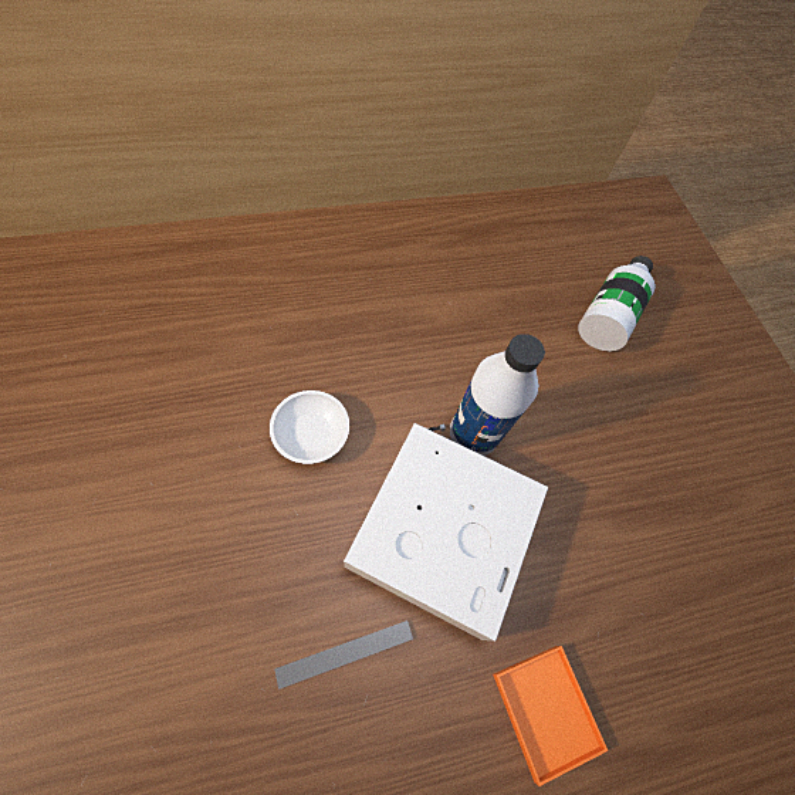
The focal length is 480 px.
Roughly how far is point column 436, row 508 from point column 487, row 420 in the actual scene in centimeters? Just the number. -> 10
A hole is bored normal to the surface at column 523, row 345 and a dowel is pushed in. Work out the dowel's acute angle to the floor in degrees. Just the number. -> 90
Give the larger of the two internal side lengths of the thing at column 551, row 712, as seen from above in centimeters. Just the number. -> 8
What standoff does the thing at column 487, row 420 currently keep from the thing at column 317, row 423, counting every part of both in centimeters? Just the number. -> 12
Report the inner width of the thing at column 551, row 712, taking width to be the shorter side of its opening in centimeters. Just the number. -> 7
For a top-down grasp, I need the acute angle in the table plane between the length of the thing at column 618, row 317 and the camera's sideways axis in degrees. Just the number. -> 56
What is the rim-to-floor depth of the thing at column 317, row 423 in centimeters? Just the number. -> 2
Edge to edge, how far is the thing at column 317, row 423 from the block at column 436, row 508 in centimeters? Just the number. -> 6
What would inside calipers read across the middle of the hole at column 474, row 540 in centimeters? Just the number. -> 3
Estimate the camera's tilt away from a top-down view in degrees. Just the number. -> 26
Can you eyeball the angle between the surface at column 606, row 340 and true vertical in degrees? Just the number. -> 0
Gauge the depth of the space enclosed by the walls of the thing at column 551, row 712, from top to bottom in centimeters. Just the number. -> 1
